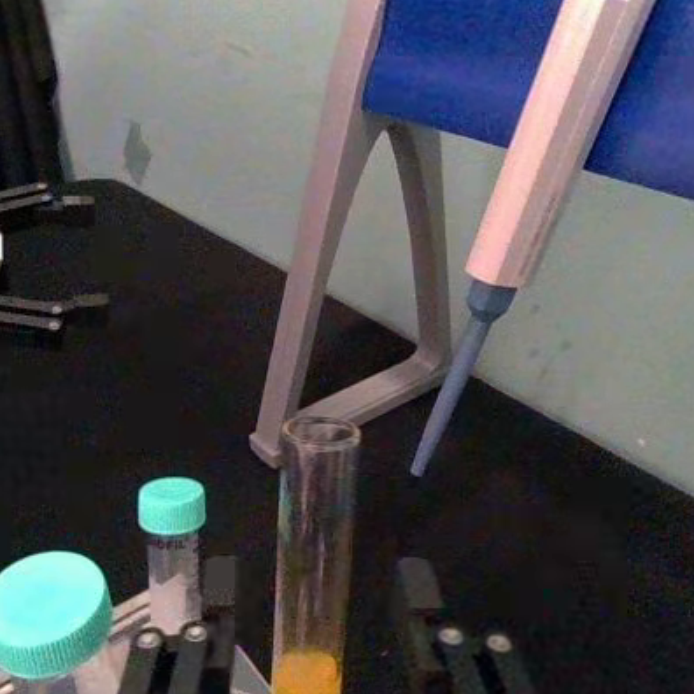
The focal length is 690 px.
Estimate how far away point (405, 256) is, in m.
0.521
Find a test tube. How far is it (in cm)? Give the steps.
Location: (172, 503)
Endpoints: (148, 555), (198, 555)
Span in the image = 198 - 148 = 50 px
Physical span ≈ 1.6 cm
Depth = focal length × physical span / span in the image = 690 × 1.6 / 50 = 22.1 cm
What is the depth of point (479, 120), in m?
0.285
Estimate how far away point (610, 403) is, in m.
0.426
